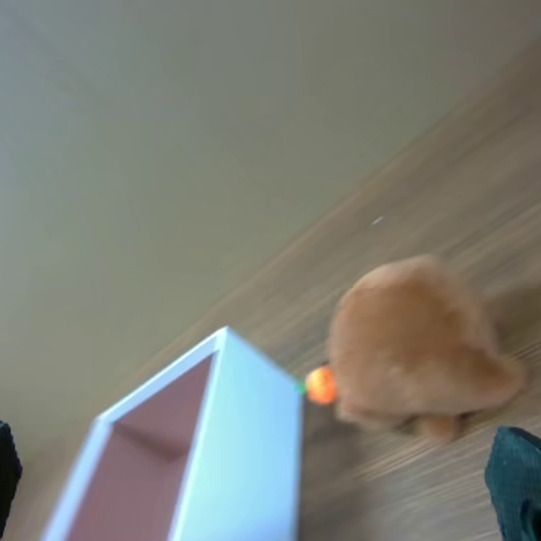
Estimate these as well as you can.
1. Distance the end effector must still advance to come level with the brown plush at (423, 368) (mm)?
137 mm
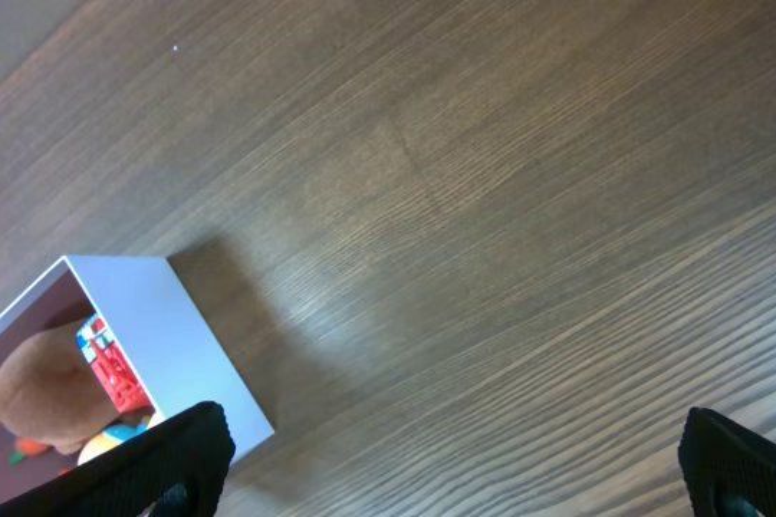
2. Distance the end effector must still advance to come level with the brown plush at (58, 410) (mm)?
203 mm
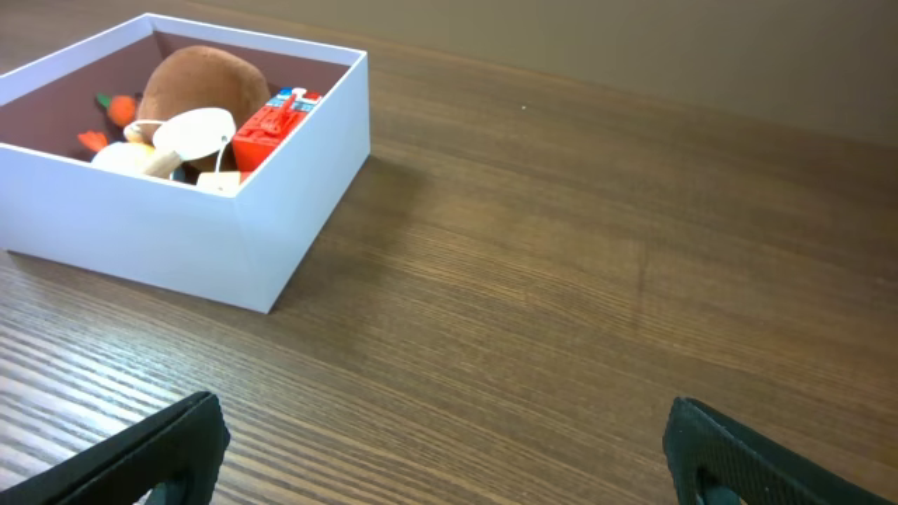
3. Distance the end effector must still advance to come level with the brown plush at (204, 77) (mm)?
267 mm
